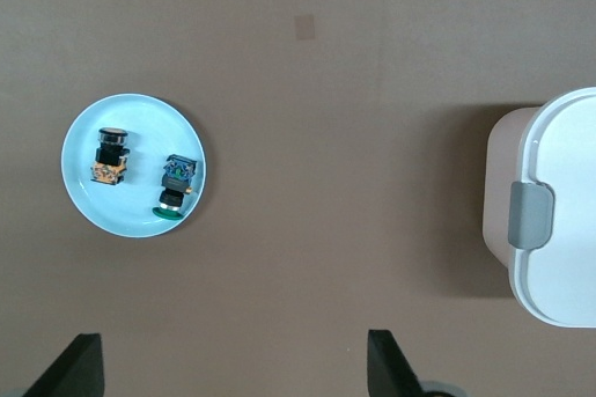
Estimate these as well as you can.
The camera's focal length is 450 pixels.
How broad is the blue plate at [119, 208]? roughly 7.2 in
